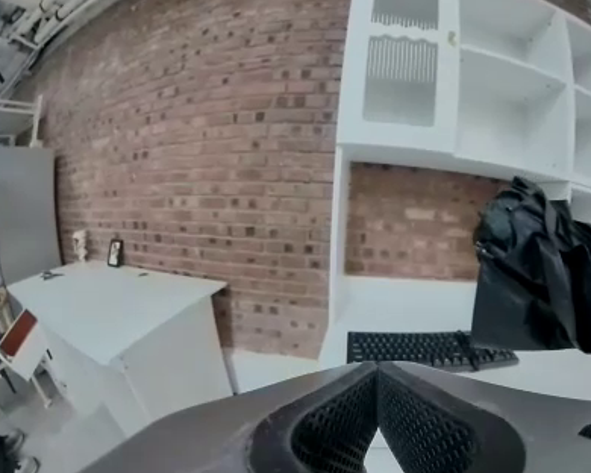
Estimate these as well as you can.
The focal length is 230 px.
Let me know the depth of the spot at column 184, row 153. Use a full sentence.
The range from the camera to the spot at column 184, row 153 is 106.0 cm.
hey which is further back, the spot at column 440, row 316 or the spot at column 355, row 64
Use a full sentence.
Checking the spot at column 440, row 316 against the spot at column 355, row 64, the farther from the camera turns out to be the spot at column 440, row 316.
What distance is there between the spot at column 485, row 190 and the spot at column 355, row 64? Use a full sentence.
Taking depth into account, the spot at column 485, row 190 and the spot at column 355, row 64 are 67.7 cm apart.
